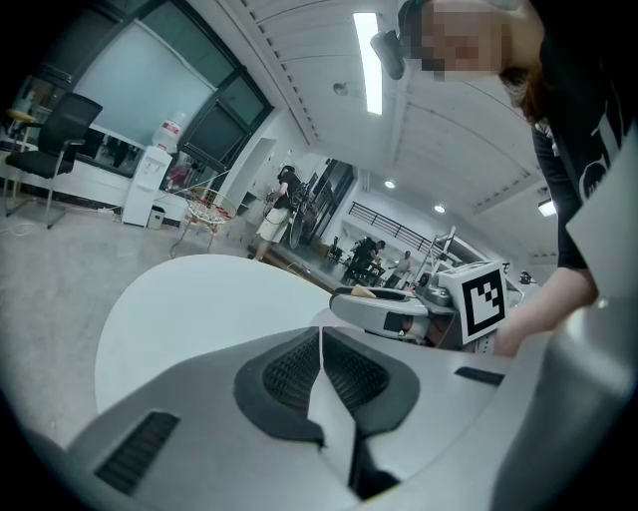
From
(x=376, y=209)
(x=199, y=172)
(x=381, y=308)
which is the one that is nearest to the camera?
(x=381, y=308)

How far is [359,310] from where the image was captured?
0.14 meters

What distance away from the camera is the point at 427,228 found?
427.9 cm

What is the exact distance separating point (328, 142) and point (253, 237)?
2717 mm

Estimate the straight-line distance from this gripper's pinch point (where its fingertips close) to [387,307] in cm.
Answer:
5.9

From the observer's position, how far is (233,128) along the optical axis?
1846mm

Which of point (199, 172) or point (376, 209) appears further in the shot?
point (376, 209)

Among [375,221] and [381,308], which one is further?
[375,221]

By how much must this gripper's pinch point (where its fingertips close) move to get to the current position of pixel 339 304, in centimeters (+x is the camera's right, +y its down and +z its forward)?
(1.2, -0.1, 4.2)

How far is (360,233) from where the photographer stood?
15.658 ft

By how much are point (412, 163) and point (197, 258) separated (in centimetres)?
330.4

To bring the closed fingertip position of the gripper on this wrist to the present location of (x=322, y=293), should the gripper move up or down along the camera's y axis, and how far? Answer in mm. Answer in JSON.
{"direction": "down", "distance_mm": 74}

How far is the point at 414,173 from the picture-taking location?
98.51 inches

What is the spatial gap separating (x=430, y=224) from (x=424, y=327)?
5489 millimetres

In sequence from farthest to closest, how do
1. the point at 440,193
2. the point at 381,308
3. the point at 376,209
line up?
the point at 376,209 > the point at 440,193 > the point at 381,308

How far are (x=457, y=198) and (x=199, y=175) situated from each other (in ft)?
15.25

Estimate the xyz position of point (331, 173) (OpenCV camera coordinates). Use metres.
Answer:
(0.330, -2.517, 4.312)

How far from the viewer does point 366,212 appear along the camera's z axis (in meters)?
4.77

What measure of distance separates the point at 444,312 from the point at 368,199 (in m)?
5.24

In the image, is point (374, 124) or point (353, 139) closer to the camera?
point (374, 124)

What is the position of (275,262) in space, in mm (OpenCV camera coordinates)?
(-760, 138, 2478)

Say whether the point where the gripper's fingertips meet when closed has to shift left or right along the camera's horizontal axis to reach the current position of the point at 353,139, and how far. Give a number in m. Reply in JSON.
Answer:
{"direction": "right", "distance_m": 0.650}

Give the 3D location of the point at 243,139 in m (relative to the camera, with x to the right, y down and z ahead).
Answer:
(-1.347, -2.024, 2.092)

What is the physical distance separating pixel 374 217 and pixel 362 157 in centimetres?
225.3

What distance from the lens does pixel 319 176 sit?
4195mm

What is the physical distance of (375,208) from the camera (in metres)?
4.70

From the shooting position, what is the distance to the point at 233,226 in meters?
2.13
